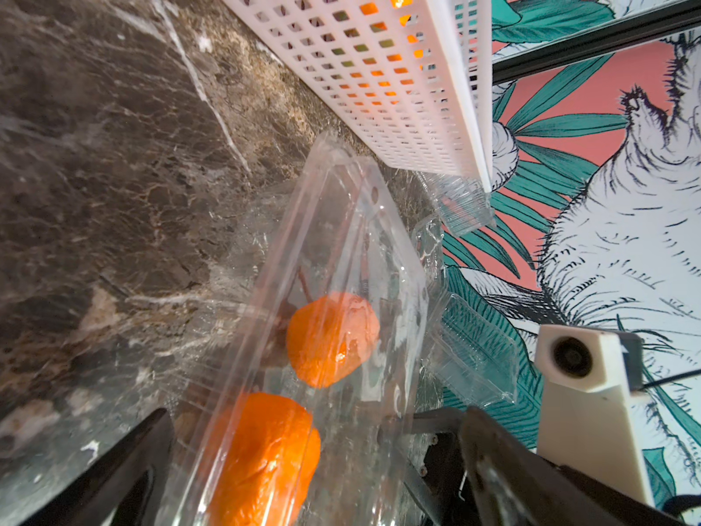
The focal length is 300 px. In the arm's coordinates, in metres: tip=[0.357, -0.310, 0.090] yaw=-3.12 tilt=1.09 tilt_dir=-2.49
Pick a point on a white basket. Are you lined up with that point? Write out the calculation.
White basket: pixel (396, 66)
Spot straight below the gripper: (182, 382)
Error right in the picture ≈ 0.065 m
Error up in the picture ≈ 0.148 m
Picture right, in the arm's axes = (cos(yaw), sin(yaw)) = (cos(-3.12), sin(-3.12)) = (-1.000, -0.022)
Picture up, in the arm's axes = (-sin(yaw), cos(yaw)) = (0.022, -1.000)
Move = error right × picture right + error up × picture up = 0.065 × (-1.000, -0.022) + 0.148 × (0.022, -1.000) = (-0.062, -0.149) m
Target = tip + move = (0.357, -0.310) + (-0.062, -0.149) = (0.295, -0.459) m
Distance to move = √((-0.062)² + (-0.149)²) = 0.161 m
Lined up (within 0.02 m)? 0.161 ≥ 0.02, so no
